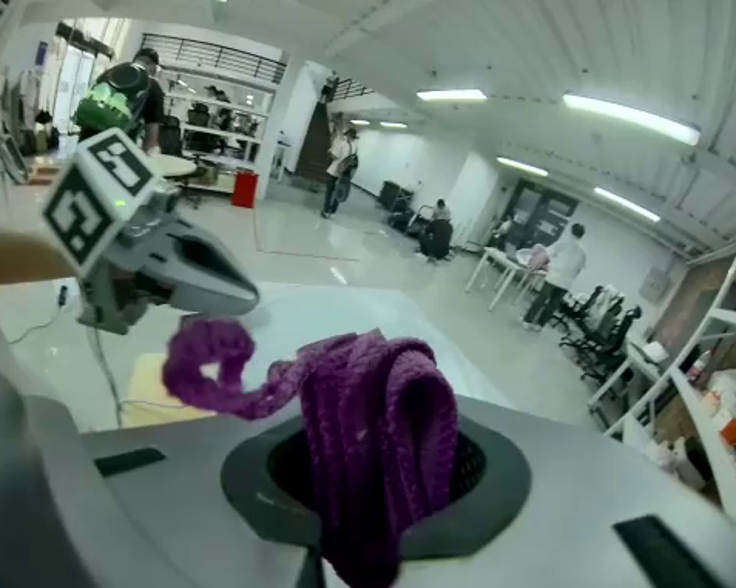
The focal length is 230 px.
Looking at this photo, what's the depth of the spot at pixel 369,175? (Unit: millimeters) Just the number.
6042
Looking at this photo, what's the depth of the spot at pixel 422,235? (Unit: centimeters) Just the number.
400
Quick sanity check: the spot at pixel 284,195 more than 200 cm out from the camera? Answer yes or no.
yes
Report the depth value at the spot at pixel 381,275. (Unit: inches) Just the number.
120
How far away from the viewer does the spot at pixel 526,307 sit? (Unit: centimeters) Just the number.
394
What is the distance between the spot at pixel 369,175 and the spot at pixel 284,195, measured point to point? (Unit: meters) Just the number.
2.75
